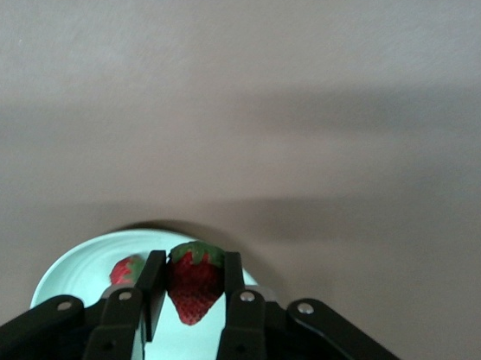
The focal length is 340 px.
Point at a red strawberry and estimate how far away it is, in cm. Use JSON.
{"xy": [196, 262], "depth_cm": 14.4}
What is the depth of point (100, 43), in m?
0.23
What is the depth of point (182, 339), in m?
0.28
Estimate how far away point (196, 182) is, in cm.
25.3
